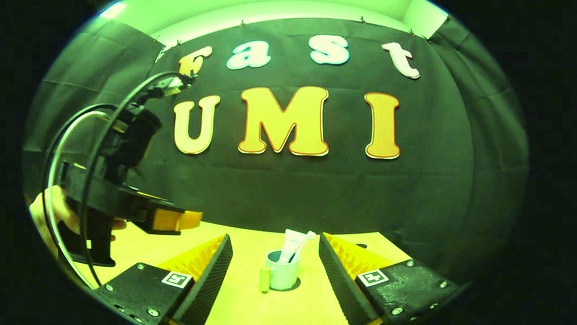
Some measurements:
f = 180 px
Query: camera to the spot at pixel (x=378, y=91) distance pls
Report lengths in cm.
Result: around 56.5 centimetres
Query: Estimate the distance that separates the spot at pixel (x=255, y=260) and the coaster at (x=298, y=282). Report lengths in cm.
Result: around 17.7 centimetres
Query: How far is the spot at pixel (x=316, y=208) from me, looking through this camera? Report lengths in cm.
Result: around 64.4 centimetres
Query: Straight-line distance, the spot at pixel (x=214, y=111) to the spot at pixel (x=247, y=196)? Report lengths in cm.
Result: around 44.4 centimetres
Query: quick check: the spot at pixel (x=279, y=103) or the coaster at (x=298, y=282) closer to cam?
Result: the coaster at (x=298, y=282)
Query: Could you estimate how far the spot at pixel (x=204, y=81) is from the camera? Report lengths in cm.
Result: around 67.2 centimetres
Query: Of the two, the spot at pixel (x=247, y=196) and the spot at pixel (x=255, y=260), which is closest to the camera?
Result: the spot at pixel (x=255, y=260)
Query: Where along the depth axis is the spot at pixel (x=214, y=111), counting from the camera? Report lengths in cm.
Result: around 66.9 centimetres
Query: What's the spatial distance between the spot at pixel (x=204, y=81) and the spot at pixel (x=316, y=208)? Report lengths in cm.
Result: around 83.9 centimetres
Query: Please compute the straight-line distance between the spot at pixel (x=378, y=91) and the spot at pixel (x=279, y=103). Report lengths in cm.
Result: around 41.4 centimetres
